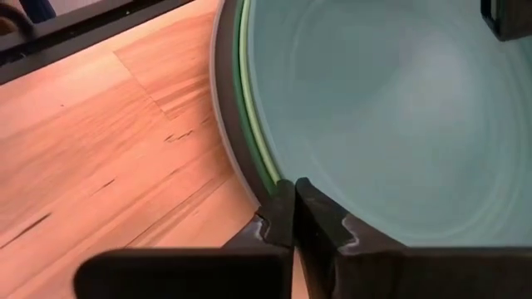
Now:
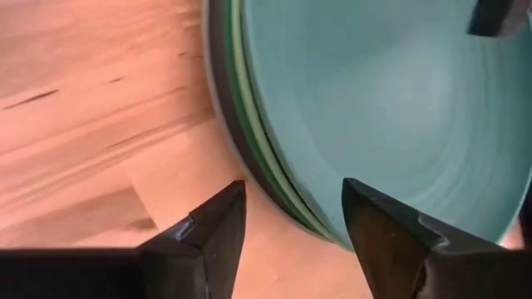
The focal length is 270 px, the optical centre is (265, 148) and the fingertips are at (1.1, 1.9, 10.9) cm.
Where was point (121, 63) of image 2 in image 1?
[110, 165]
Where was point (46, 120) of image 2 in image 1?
[42, 249]
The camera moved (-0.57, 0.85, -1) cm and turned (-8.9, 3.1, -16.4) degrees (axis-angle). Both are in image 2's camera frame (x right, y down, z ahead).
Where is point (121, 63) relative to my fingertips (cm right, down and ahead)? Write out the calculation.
Match in image 1: (110, 165)
Lens distortion: small
With the camera's turn undone = (110, 165) rotated by (8.9, -3.1, 16.4) degrees = (95, 74)
Parallax in x = 95 − 121 = -26 px
Pixels from centre = 95 − 265 = -170 px
Depth = (focal length × move right − pixels from centre × move ahead) / parallax = (270 × (-0.57) − (-170) × (-1)) / (-26) = (-153.9 − 170) / (-26) = -323.9 / (-26) = 12.5 cm
Right of the camera = (x − centre x) × depth / focal length = (121 − 265) × 12.5 / 270 = -6.7 cm
Down from the camera = (y − centre y) × depth / focal length = (63 − 148) × 12.5 / 270 = -3.9 cm
From the fingertips = (right, down, depth) − fingertips = (-6.7, -3.9, 12.5) − (1.1, 1.9, 10.9) = (-7.8, -5.8, 1.6) cm
Between the fingers? no
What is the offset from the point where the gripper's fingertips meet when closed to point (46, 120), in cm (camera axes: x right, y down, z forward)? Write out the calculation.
Match in image 1: (42, 249)
Lens distortion: small
With the camera's turn undone = (42, 249) rotated by (8.9, -3.1, 16.4) degrees = (9, 138)
Parallax in x = 9 − 46 = -37 px
Pixels from centre = 9 − 265 = -256 px
Depth = (focal length × move right − pixels from centre × move ahead) / parallax = (270 × (-0.57) − (-256) × (-1)) / (-37) = (-153.9 − 256) / (-37) = -409.9 / (-37) = 11.1 cm
Right of the camera = (x − centre x) × depth / focal length = (46 − 265) × 11.1 / 270 = -9.0 cm
Down from the camera = (y − centre y) × depth / focal length = (120 − 148) × 11.1 / 270 = -1.2 cm
From the fingertips = (right, down, depth) − fingertips = (-9.0, -1.2, 11.1) − (1.1, 1.9, 10.9) = (-10.1, -3.1, 0.2) cm
Between the fingers? no
